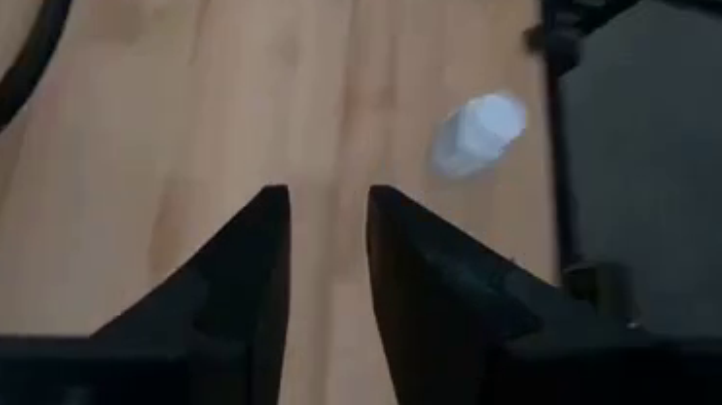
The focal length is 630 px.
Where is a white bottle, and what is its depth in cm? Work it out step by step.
Pixel: (481, 127)
Endpoints: (457, 110), (495, 160)
Apparent span = √((495 − 457)² + (160 − 110)²) = 63 px
True span ≈ 4.8 cm
Depth = focal length × true span / apparent span = 630 × 4.8 / 63 = 48.0 cm
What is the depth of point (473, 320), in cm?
6.6
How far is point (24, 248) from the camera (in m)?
0.449
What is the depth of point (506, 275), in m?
0.072
